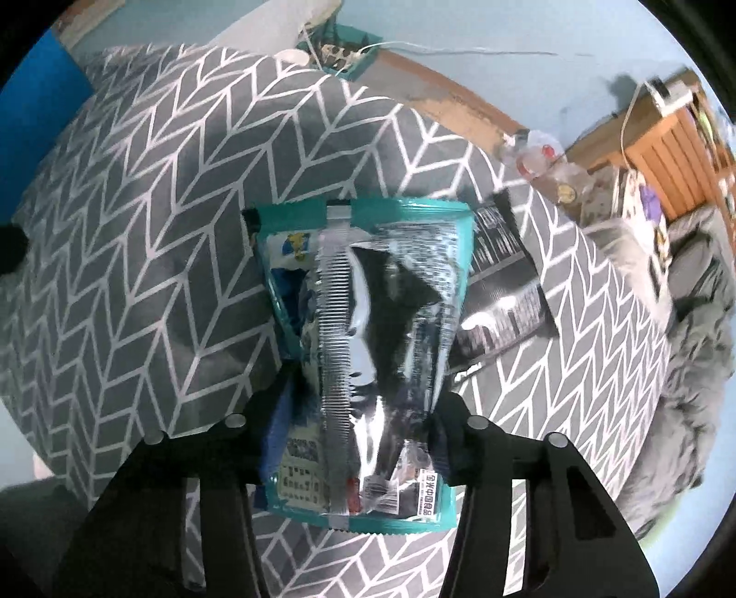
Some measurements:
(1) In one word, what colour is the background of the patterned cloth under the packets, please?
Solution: Grey
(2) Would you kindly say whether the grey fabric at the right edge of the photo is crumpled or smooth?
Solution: Crumpled
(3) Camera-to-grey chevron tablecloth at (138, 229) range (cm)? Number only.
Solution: 14.2
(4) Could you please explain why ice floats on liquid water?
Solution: Ice floats because it is less dense than liquid water.
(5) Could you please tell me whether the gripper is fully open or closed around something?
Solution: Closed around a packet
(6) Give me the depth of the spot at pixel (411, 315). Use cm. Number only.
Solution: 8.9
